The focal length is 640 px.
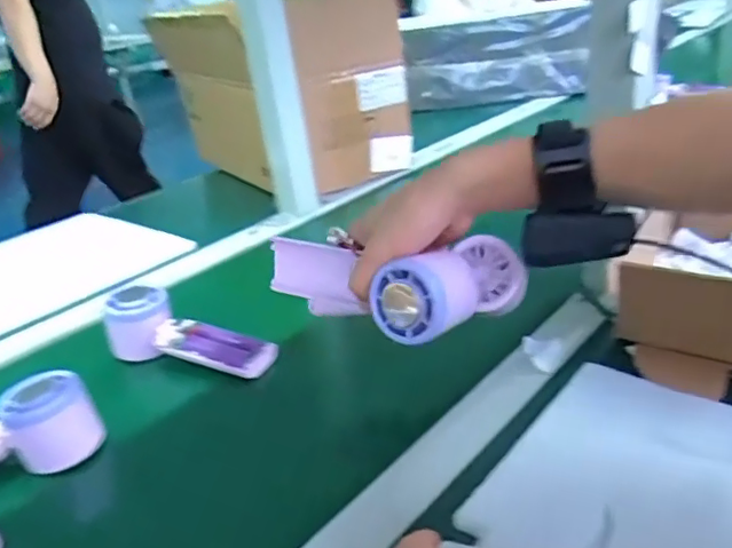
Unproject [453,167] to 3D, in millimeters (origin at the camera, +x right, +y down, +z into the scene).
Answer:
(58, -71, 426)

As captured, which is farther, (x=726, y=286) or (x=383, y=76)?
(x=383, y=76)

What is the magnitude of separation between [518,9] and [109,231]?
1.383 meters

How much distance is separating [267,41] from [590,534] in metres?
0.630

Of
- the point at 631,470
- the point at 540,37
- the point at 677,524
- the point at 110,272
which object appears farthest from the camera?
the point at 540,37

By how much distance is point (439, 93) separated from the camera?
1.319 meters

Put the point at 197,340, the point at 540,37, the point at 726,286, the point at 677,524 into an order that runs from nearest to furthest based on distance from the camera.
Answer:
the point at 677,524 < the point at 726,286 < the point at 197,340 < the point at 540,37

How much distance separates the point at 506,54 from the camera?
1.295m

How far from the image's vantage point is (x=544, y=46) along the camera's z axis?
1.279 meters

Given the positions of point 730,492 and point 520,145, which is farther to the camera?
point 520,145

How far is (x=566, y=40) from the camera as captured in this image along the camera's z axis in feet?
4.150

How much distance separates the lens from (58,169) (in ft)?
7.131

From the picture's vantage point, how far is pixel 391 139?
940 millimetres

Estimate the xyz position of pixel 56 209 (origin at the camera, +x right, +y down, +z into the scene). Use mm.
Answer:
(-1057, -219, 2235)

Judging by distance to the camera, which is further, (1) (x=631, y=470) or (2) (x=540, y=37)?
(2) (x=540, y=37)

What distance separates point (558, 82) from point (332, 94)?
63.6 centimetres

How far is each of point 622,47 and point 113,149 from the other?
207.7 centimetres

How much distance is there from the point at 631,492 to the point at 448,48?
109.3 cm

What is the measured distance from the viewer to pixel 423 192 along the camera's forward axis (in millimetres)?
434

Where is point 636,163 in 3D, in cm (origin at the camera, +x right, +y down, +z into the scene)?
(16.4, -6.7, 38.2)

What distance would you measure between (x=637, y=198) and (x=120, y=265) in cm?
63.3

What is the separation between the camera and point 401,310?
1.365ft

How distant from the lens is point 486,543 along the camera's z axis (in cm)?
35.3
